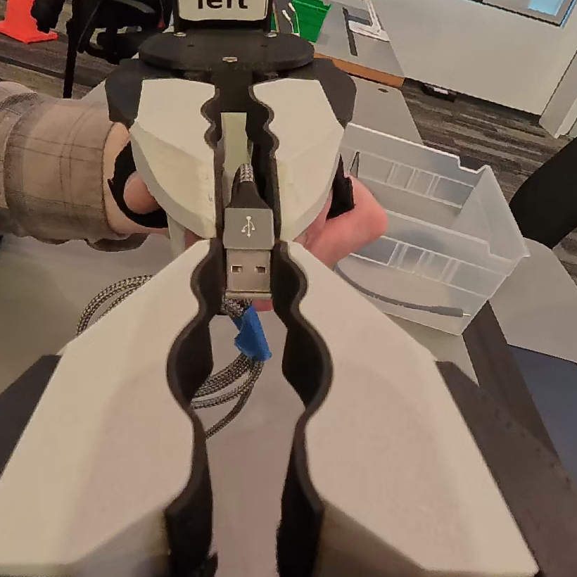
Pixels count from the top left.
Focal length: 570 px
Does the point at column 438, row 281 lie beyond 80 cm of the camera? no
